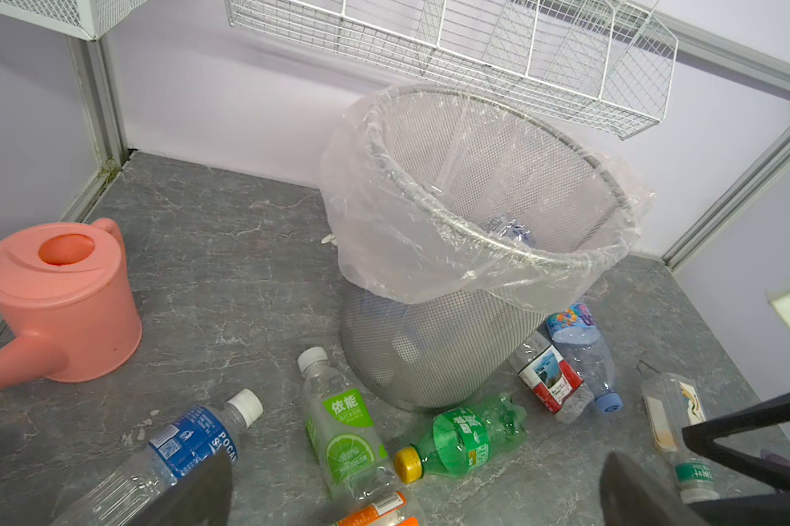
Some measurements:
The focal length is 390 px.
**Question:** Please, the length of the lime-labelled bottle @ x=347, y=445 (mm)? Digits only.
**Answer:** 157

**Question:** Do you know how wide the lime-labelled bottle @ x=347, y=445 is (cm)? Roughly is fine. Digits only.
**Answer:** 6

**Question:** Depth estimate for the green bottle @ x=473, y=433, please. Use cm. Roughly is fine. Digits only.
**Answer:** 41

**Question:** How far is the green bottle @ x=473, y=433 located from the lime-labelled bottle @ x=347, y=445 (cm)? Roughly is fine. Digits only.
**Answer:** 13

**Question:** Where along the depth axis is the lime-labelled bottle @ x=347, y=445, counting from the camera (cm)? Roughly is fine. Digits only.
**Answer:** 37

